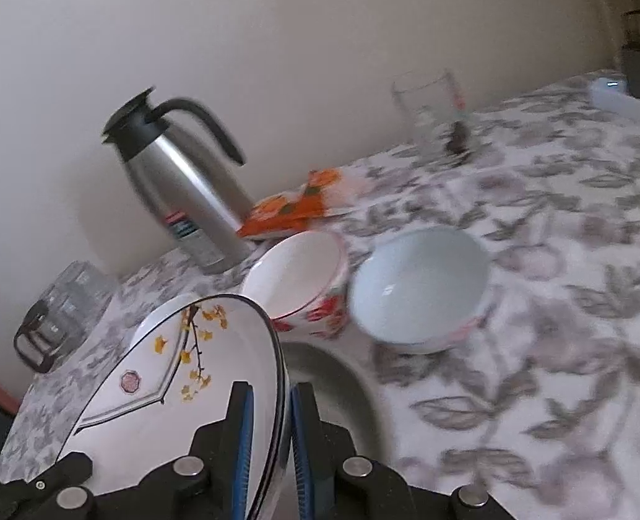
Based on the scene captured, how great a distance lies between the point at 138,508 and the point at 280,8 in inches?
23.53

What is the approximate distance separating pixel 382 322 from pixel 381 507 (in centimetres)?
24.7

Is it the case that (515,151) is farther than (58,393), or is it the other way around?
(58,393)

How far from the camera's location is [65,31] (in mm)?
457

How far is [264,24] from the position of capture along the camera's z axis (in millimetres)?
491

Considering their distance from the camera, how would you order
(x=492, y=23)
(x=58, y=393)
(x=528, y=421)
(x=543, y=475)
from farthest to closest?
1. (x=58, y=393)
2. (x=492, y=23)
3. (x=528, y=421)
4. (x=543, y=475)

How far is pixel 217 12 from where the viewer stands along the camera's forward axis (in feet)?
1.558

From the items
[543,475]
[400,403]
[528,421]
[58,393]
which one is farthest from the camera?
[58,393]

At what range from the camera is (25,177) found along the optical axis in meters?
0.616

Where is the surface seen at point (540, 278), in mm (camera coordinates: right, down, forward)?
(187, 11, 283)

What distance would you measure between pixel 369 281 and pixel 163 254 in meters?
0.559

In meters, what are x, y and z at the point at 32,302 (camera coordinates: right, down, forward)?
(-0.789, 0.104, 0.828)

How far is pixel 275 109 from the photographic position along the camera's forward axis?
57.4cm

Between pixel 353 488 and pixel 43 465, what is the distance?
0.609 m

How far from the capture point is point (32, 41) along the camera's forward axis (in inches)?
17.86

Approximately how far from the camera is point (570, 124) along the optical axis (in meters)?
0.397

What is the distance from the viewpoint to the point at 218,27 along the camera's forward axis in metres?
0.490

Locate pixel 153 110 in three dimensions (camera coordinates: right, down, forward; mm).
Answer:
(-211, -202, 438)

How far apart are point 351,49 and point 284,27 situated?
0.105m

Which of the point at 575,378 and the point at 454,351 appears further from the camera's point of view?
the point at 454,351

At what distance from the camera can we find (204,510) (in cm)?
6.2

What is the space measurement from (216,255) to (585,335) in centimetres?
46.1

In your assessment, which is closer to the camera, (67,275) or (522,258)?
(522,258)
